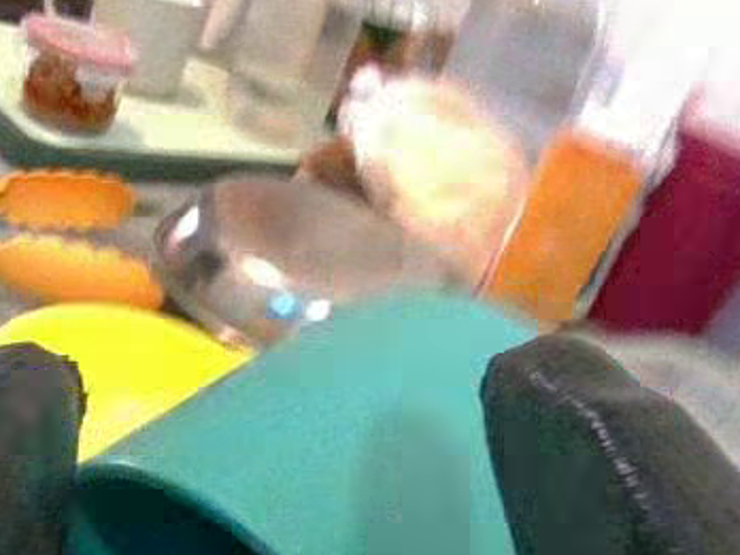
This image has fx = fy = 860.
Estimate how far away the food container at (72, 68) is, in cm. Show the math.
True span: about 7.2 cm
Edge pixels: (61, 126), (82, 24)
Apparent span = sqrt((82 - 61)^2 + (126 - 24)^2) = 104 px
Depth = focal length * true span / apparent span = 860 * 7.2 / 104 = 59.5 cm
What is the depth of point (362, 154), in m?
0.53
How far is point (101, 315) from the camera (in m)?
0.32
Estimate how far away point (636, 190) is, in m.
0.44
